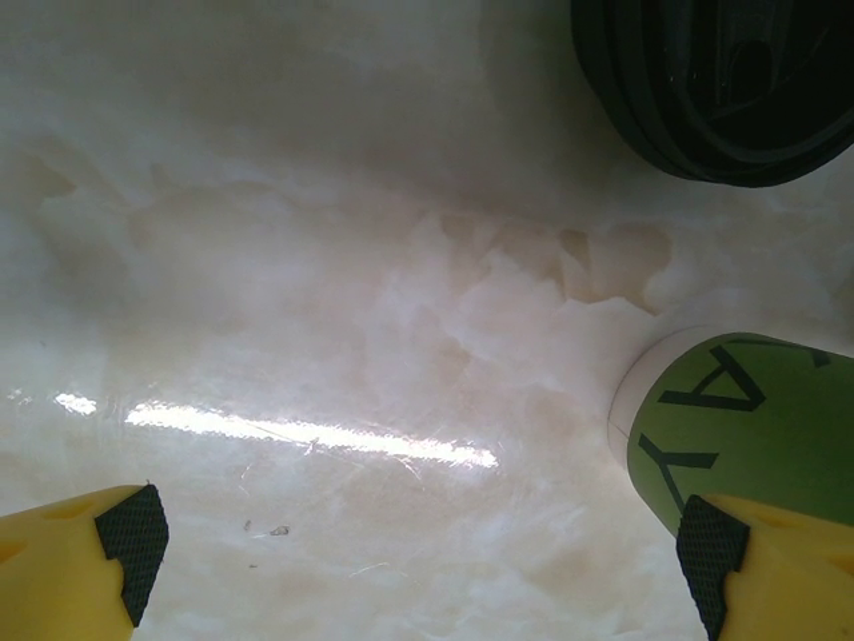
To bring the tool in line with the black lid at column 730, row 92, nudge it right.
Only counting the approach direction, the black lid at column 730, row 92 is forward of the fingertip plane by 71 mm.
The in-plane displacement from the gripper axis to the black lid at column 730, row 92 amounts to 75 mm right and 67 mm up.
